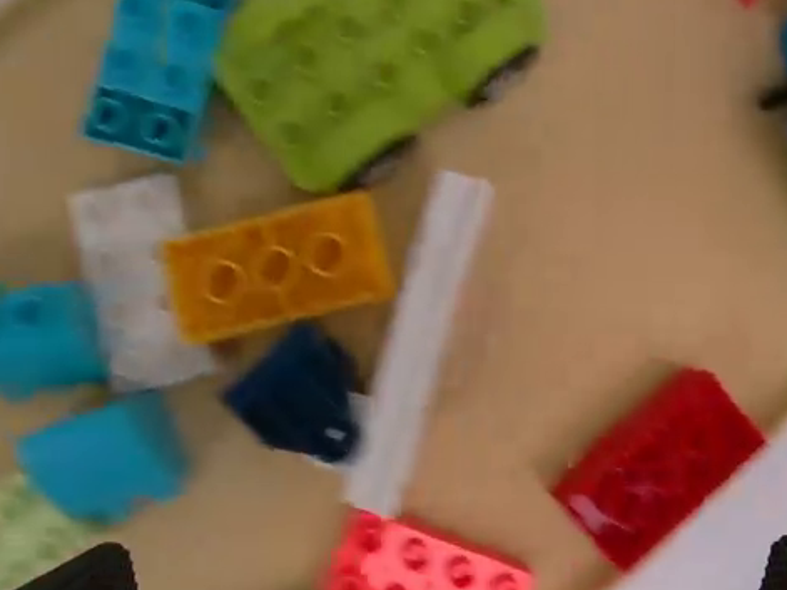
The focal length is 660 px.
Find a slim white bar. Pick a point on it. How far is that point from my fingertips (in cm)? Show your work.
Where the fingertips would meet: at (452, 577), depth ≈ 9.5 cm
Slim white bar: at (420, 343), depth ≈ 18.3 cm
Forward = object depth − fingertip depth = 18.3 − 9.5 = 8.8 cm
Right of the fingertips ≈ -0.8 cm
Down from the fingertips ≈ -3.4 cm
Distance = √(forward² + right² + down²) = √(8.8² + (-0.8)² + (-3.4)²) = 9.5 cm
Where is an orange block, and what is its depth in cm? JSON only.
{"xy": [281, 268], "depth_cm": 19.7}
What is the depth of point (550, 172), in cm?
22.7
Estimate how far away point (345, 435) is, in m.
0.185
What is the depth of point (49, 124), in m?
0.211
